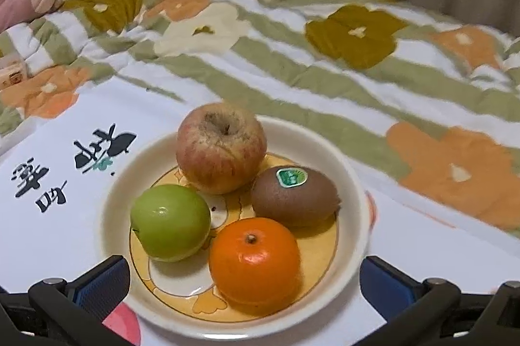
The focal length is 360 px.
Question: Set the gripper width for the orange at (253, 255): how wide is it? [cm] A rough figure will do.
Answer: 6 cm

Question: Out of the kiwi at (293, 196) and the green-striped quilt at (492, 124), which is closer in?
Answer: The kiwi

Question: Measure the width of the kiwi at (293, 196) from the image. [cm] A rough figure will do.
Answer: 4 cm

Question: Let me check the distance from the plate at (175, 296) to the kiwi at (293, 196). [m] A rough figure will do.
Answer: 0.11 m

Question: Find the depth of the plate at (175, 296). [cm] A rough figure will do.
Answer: 24 cm

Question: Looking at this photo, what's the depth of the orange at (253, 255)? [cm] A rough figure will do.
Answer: 21 cm

